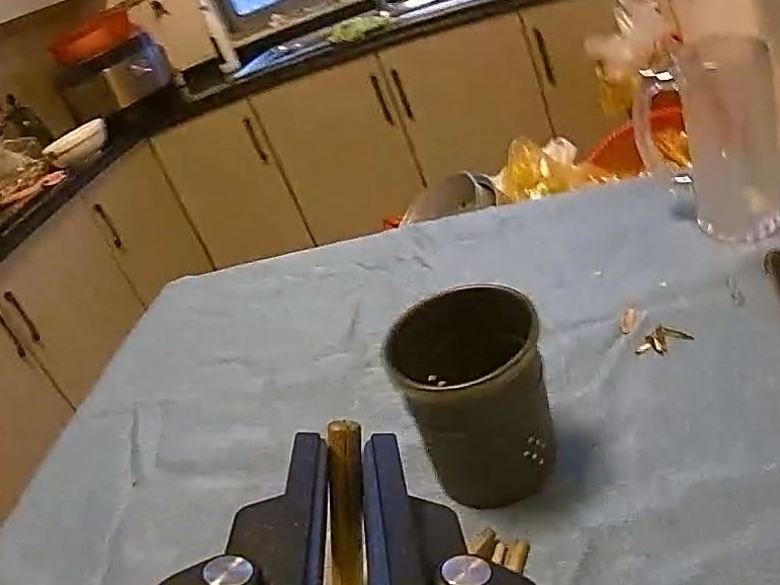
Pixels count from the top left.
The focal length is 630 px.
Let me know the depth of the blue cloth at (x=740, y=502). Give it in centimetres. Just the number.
25.8

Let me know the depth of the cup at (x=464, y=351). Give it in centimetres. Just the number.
33.8

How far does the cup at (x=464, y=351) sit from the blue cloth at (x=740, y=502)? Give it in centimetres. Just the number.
17.5

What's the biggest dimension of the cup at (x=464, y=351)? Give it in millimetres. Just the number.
123

